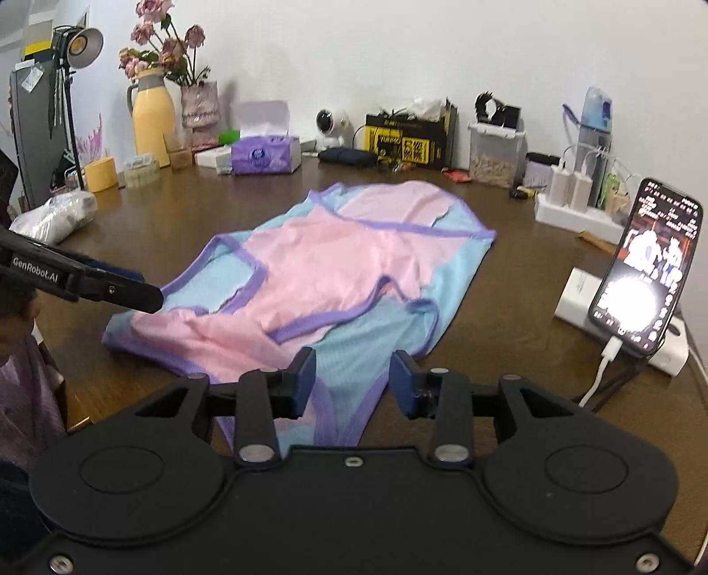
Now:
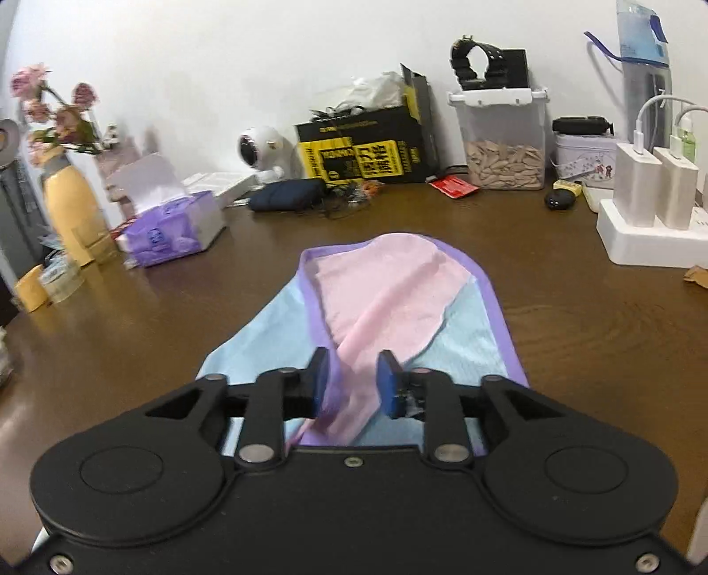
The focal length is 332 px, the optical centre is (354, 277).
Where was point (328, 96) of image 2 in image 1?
[394, 102]
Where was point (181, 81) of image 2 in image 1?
[277, 54]
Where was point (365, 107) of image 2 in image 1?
[417, 116]
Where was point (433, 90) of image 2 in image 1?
[459, 117]
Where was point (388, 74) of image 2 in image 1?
[437, 101]
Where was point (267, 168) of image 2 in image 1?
[333, 136]
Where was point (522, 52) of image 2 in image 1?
[518, 109]
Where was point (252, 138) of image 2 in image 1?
[331, 113]
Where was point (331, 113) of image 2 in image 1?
[393, 114]
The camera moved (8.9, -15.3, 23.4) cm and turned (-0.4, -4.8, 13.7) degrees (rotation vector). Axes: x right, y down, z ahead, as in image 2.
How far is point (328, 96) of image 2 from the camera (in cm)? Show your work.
Match in image 1: (394, 102)
Lens distortion: too large to triangulate
Depth by eye ≈ 47.1 cm
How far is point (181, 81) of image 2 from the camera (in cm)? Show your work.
Match in image 1: (277, 54)
Lens distortion: too large to triangulate
Depth by eye ≈ 59.0 cm
